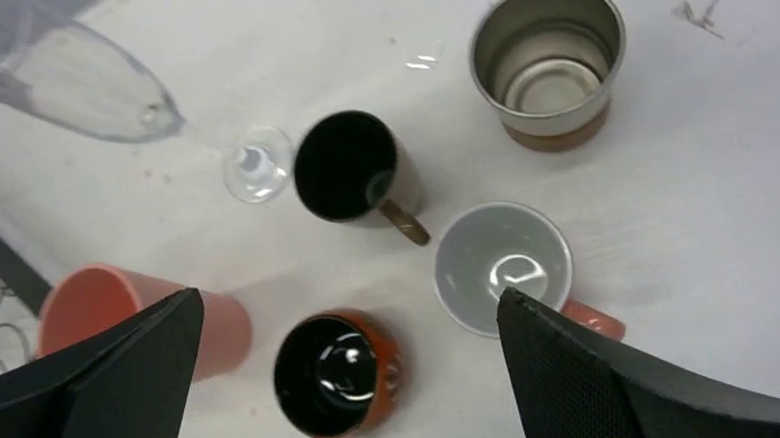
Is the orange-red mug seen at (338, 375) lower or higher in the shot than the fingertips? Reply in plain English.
The orange-red mug seen at (338, 375) is lower in the shot.
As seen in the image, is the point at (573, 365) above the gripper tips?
No.
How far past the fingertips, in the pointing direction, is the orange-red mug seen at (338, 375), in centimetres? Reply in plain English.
In the pointing direction, the distance still to close between the jaws and the orange-red mug seen at (338, 375) is 7.0 centimetres.
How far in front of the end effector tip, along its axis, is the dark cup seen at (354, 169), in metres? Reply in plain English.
The approach depth from the fingertips to the dark cup seen at (354, 169) is about 0.154 metres.
